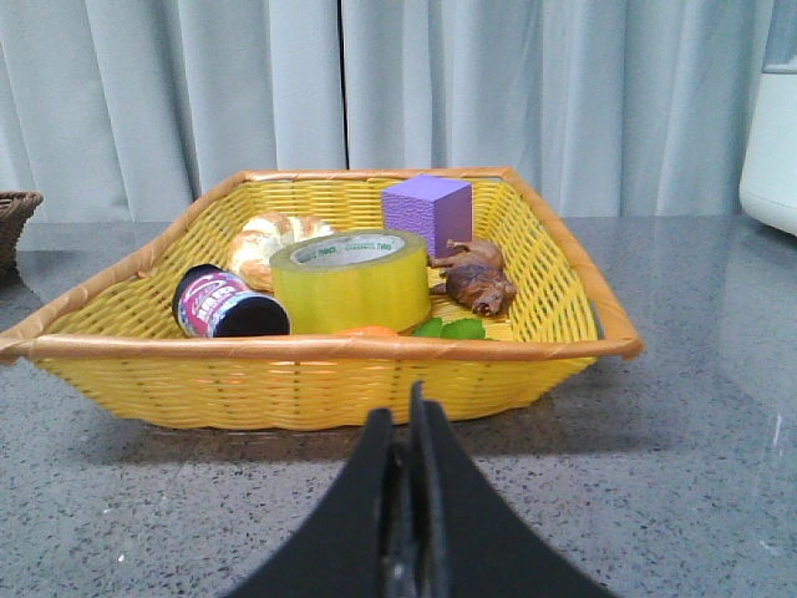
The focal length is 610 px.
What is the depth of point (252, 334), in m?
0.354
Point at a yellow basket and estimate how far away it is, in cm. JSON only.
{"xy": [311, 375], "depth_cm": 27.6}
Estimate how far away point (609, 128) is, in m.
0.712
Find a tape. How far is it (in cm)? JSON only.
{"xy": [350, 280], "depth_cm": 38.2}
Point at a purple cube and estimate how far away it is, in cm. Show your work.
Location: (427, 212)
Edges: (384, 216), (472, 216)
Span in the image = 472 - 384 = 88 px
Actual span: about 8.0 cm
Distance from the camera = focal length * actual span / span in the image = 610 * 8.0 / 88 = 55.5 cm
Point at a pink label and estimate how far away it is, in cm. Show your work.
Location: (224, 304)
Edges: (183, 327), (234, 276)
Span in the image = sqrt((234 - 183)^2 + (327 - 276)^2) = 72 px
Actual span: about 4.4 cm
Distance from the camera = focal length * actual span / span in the image = 610 * 4.4 / 72 = 37.3 cm
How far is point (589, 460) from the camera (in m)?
0.289
